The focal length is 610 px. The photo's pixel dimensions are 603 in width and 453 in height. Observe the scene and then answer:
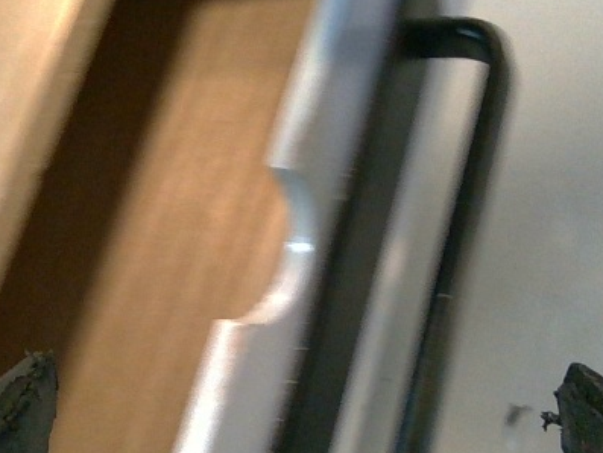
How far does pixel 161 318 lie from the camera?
9.70 inches

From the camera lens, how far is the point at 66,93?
0.727 feet

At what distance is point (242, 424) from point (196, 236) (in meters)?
0.118

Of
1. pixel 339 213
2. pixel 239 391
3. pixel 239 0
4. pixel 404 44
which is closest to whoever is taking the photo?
pixel 239 391

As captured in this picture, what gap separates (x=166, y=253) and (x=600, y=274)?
22.8cm

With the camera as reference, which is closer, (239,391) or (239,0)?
(239,391)

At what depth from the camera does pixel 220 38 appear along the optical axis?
0.284 m

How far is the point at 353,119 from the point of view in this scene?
17.7cm

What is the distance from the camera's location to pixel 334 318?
0.562 feet

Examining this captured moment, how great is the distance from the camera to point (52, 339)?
264 millimetres

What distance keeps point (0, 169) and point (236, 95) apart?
0.350 ft

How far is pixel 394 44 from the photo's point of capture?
19.2 centimetres

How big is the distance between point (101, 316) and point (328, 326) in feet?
0.432

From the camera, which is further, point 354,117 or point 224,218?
point 224,218

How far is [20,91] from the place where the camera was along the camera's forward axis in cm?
22.1

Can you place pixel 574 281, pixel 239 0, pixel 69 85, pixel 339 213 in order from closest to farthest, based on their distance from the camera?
pixel 339 213
pixel 69 85
pixel 239 0
pixel 574 281

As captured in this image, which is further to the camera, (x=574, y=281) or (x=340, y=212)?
(x=574, y=281)

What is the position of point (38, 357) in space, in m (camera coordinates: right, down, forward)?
(-0.040, 0.020, 0.090)

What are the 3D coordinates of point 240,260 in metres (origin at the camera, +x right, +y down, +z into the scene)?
(-0.024, 0.014, 0.240)

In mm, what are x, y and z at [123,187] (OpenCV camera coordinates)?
(-83, -18, 278)

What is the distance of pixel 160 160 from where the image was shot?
276 millimetres

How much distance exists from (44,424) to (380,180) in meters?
0.126
